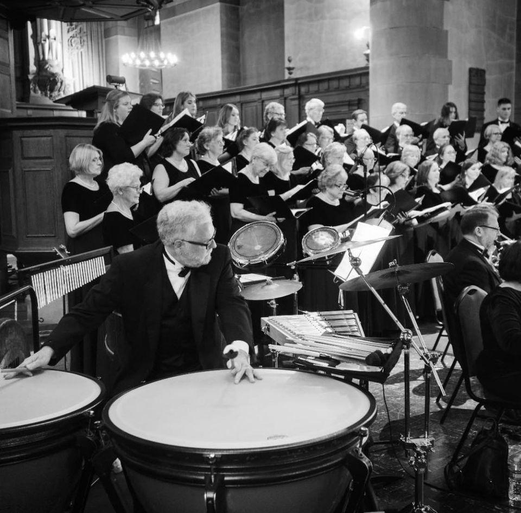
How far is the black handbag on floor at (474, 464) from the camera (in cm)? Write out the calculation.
Edge pixels: (494, 424), (494, 500)
Actual size across the view ≈ 33.9 cm
Apparent size = 500 − 424 = 76 px
Focal length ≈ 650 px
Distance from the camera = focal length × actual size ÷ apparent size = 650 × 33.9 ÷ 76 = 289.9 cm
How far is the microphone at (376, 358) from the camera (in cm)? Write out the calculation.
Edge pixels: (365, 358), (388, 358)
Actual size across the view ≈ 8.2 cm
Apparent size = 388 − 365 = 23 px
Distance from the camera = focal length × actual size ÷ apparent size = 650 × 8.2 ÷ 23 = 231.7 cm
